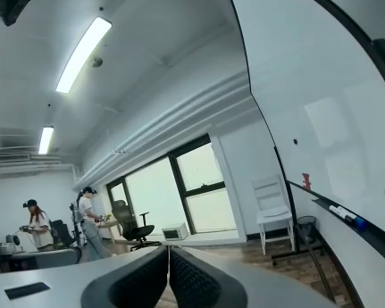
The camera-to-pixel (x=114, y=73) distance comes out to 7ft.
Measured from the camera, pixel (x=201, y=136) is 8ft away.
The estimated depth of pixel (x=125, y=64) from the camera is 7ft.
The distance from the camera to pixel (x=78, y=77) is 6ft.
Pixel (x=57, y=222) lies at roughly 8ft from the camera.
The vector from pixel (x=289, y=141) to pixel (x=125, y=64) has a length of 9ft.
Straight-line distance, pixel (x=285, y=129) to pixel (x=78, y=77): 10ft.
